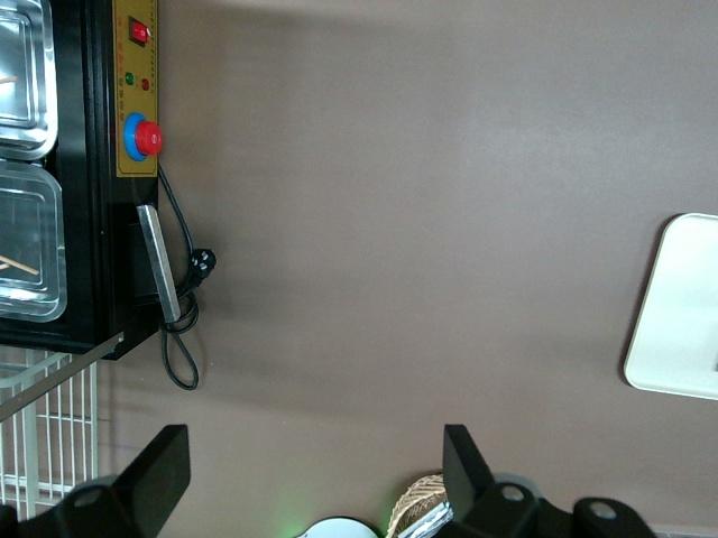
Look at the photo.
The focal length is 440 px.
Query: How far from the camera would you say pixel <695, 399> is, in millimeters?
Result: about 618 mm
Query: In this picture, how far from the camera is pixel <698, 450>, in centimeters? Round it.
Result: about 63 cm
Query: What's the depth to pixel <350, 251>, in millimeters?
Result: about 606 mm
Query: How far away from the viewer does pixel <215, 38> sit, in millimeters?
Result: about 559 mm
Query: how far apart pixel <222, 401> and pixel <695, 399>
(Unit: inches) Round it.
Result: about 27 in
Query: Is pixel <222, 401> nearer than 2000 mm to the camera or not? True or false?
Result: true
